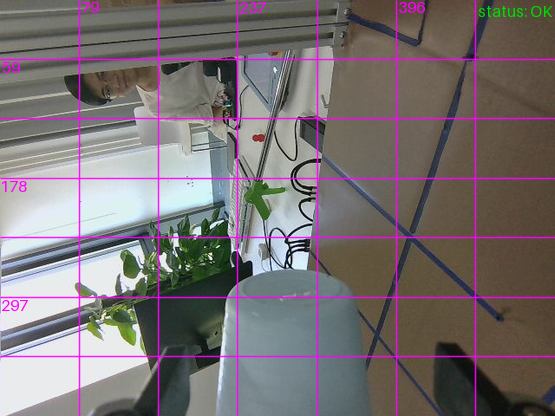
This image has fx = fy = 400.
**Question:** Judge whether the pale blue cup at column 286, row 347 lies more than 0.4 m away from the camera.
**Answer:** no

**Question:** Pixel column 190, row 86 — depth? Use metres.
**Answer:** Around 1.535 m.

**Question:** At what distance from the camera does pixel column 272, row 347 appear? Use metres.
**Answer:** Roughly 0.149 m.

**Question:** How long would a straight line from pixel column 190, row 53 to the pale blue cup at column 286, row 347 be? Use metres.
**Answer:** It comes to 0.430 m.

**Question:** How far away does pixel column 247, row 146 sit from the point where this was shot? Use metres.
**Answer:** Depth: 1.255 m.

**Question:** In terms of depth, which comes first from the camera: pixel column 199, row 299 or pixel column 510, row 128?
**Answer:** Pixel column 510, row 128, it seems.

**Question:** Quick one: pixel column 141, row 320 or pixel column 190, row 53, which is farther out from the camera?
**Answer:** Pixel column 141, row 320 is more distant.

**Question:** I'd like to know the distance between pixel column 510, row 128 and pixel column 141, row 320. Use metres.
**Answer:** Looks like 0.898 m.

